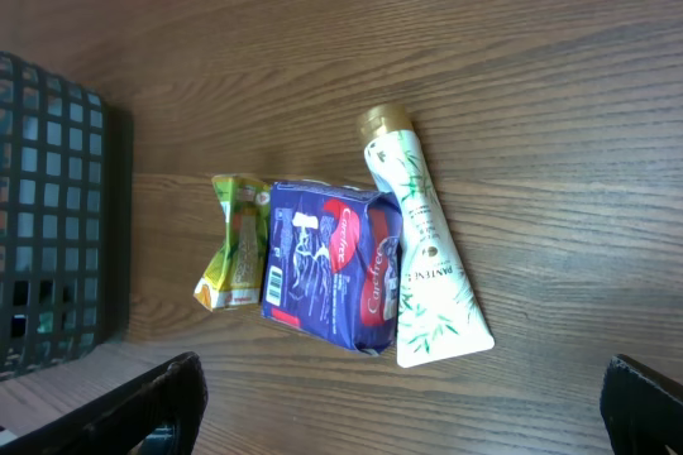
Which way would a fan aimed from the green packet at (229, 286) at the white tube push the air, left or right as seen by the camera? right
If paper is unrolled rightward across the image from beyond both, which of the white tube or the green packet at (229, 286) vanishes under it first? the green packet
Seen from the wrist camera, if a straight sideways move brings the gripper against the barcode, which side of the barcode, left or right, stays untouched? left
